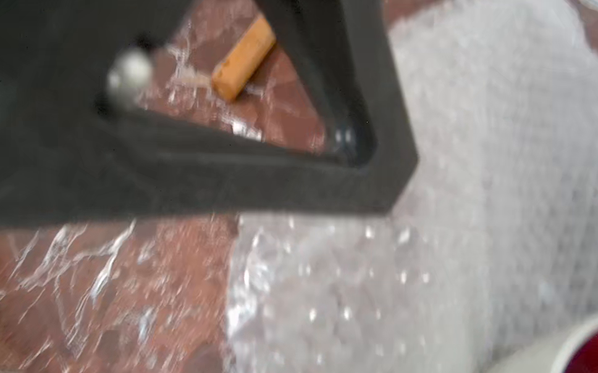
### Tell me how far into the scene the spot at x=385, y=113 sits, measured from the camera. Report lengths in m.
0.077 m

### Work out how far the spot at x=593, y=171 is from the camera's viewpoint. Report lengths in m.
0.256 m

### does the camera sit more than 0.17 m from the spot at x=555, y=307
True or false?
True

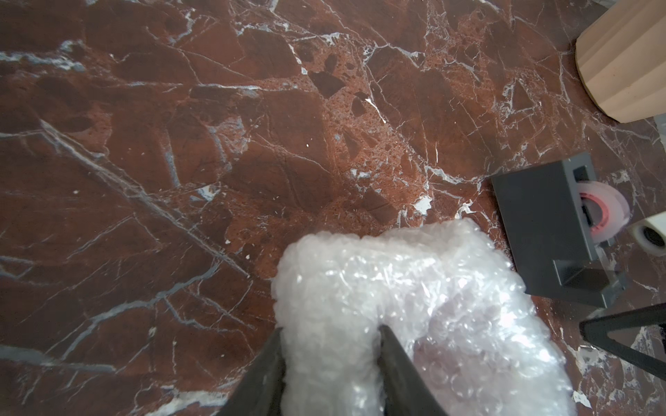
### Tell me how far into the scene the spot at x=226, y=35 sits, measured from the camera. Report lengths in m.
0.177 m

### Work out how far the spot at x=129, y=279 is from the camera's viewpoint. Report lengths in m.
0.130 m

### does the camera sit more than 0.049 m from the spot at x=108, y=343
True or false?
True

